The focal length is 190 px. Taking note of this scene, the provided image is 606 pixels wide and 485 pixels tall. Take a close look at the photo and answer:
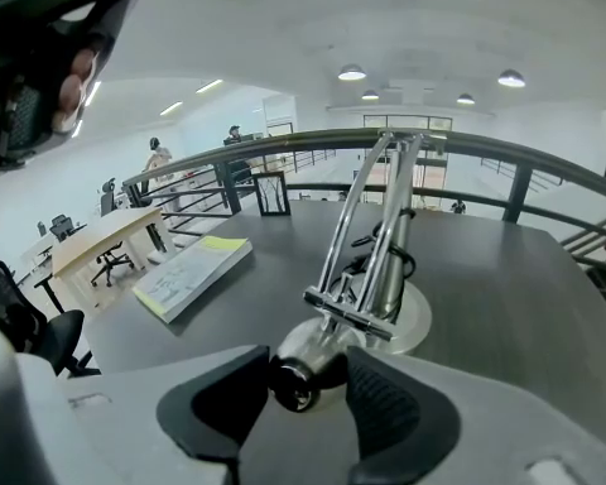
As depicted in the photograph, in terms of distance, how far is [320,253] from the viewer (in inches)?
16.55

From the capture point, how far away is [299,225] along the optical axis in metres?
0.555

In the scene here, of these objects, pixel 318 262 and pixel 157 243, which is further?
pixel 157 243

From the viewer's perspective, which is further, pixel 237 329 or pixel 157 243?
pixel 157 243

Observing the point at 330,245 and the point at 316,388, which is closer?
the point at 316,388

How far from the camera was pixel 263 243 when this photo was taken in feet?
1.602

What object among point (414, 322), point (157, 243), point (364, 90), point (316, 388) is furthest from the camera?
point (364, 90)

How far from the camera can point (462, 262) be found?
1.098 feet

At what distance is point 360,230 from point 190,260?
44.3 centimetres

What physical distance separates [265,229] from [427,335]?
0.476 meters

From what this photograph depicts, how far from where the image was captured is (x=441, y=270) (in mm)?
322

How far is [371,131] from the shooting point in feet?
2.020

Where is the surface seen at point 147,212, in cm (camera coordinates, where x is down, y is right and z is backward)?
(-20.2, -101.5, -104.0)

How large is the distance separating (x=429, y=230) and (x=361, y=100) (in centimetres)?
611.3

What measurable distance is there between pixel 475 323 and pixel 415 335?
114 mm

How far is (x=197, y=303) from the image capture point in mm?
318

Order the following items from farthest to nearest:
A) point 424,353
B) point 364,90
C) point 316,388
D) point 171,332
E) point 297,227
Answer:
point 364,90 → point 297,227 → point 171,332 → point 424,353 → point 316,388

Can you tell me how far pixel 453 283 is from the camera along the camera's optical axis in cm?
28.9

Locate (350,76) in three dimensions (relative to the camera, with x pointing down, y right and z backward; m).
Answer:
(-3.071, 0.841, -2.815)

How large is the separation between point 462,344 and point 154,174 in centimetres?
185.7

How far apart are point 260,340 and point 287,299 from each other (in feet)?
0.273

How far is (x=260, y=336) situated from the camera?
9.93 inches

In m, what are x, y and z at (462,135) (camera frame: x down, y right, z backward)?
(-0.374, 0.542, -0.484)
